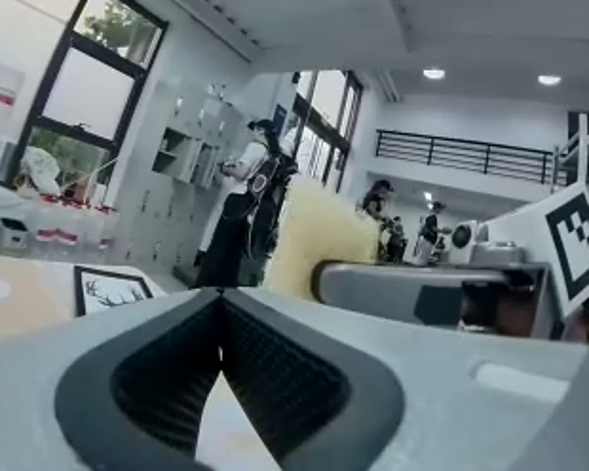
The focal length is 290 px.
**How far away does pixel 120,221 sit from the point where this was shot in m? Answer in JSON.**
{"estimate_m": 2.32}

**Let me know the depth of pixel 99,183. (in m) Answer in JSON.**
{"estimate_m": 2.36}

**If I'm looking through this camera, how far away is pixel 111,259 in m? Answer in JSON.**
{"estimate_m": 2.38}

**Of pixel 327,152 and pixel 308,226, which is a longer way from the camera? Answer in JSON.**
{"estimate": "pixel 327,152"}

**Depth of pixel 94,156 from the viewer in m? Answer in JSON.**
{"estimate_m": 2.34}

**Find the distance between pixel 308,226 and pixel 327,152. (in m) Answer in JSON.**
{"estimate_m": 4.93}

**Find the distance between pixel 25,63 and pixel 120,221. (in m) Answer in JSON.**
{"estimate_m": 1.72}

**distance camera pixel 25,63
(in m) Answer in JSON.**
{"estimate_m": 1.44}

